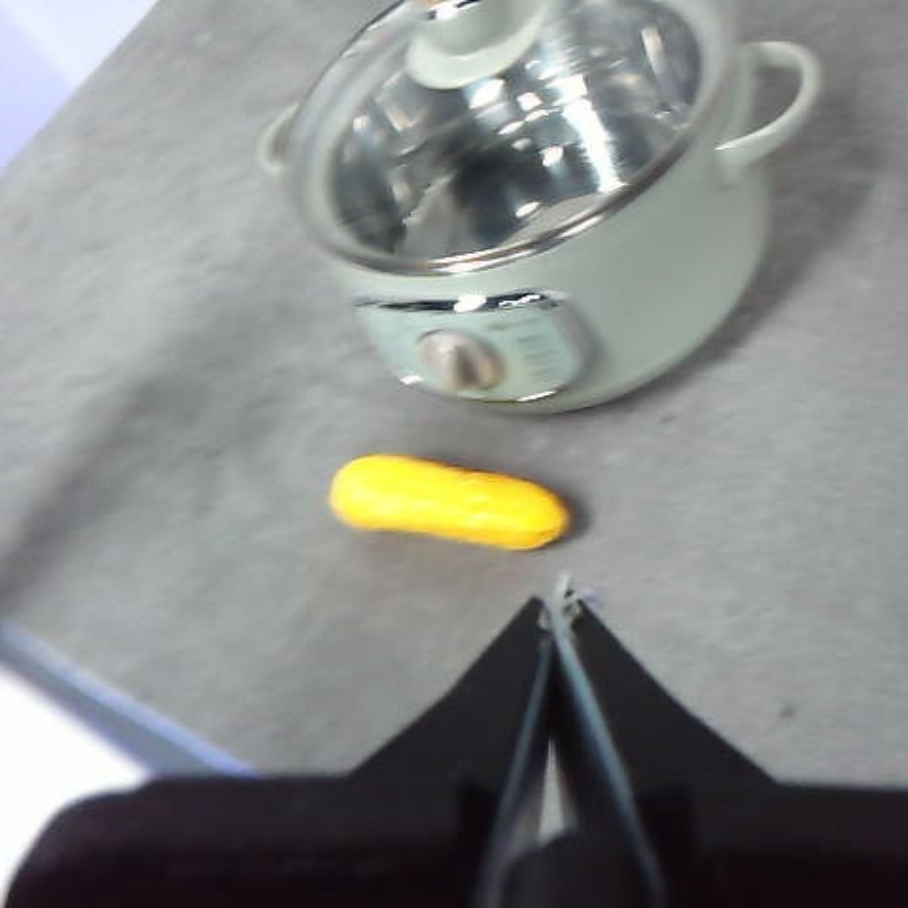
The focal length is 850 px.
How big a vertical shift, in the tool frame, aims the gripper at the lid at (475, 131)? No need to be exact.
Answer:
Up: 0.07 m.
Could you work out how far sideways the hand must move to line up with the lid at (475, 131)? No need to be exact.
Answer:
Left: 0.05 m.
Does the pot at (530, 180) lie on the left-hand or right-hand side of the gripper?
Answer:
Left.
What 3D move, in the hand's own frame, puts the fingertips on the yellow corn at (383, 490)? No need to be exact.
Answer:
Left: 0.09 m, down: 0.11 m, forward: 0.29 m.
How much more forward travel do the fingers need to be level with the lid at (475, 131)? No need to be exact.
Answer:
0.42 m.
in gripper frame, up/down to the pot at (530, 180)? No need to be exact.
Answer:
Up: 0.04 m.
